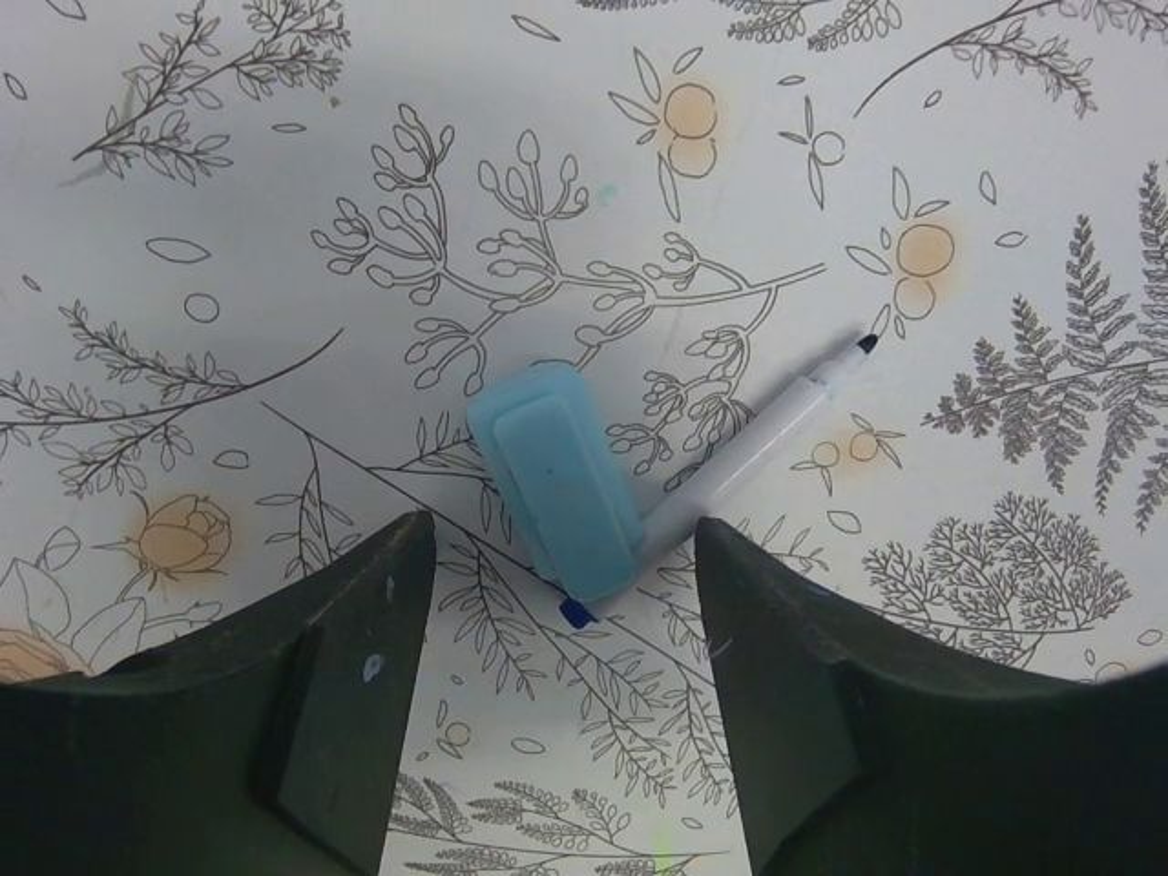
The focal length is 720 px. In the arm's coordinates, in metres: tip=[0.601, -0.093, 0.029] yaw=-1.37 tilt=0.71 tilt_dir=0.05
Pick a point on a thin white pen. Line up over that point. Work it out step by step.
Thin white pen: pixel (767, 437)
Going straight down, the gripper lands at: (563, 531)
Gap right in the image ≈ 0.046 m
Gap up in the image ≈ 0.018 m
Image right, in the arm's axes = (cos(yaw), sin(yaw)) = (cos(-1.37), sin(-1.37)) = (0.199, -0.980)
Image up, in the arm's axes = (-sin(yaw), cos(yaw)) = (0.980, 0.199)
Move = gap right × image right + gap up × image up = 0.046 × (0.199, -0.980) + 0.018 × (0.980, 0.199) = (0.027, -0.041) m
Target = tip + move = (0.601, -0.093) + (0.027, -0.041) = (0.628, -0.134) m
Distance to move = √(0.027² + (-0.041)²) = 0.049 m
Lined up before the move (within 0.02 m)? 0.049 ≥ 0.02, so no
